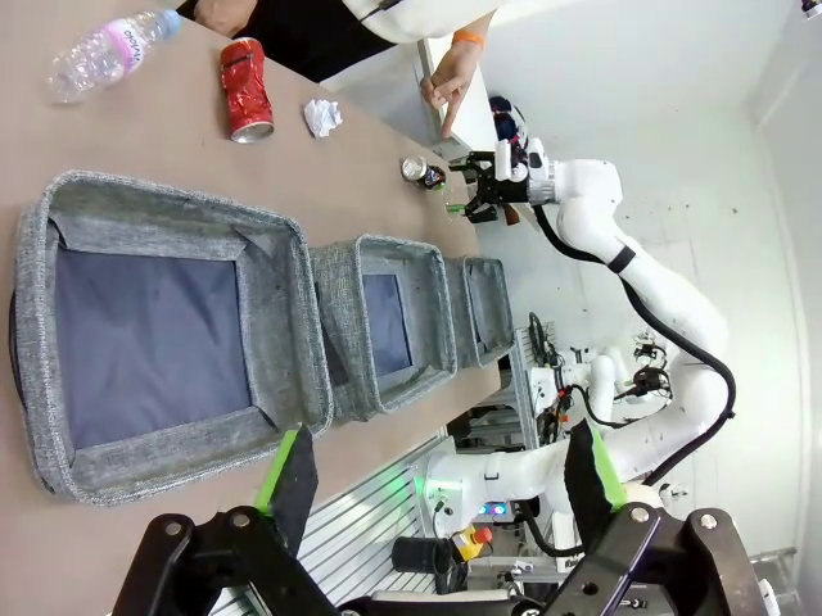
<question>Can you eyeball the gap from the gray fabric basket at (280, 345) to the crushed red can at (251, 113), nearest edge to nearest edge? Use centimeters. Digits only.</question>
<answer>11.9</answer>
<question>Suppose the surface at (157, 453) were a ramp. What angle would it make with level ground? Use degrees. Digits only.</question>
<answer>13</answer>
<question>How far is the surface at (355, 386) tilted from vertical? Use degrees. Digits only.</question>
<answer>14</answer>
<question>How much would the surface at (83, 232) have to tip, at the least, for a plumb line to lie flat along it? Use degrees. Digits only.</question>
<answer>75</answer>
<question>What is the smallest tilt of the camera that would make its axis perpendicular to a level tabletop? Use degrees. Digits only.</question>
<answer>63</answer>
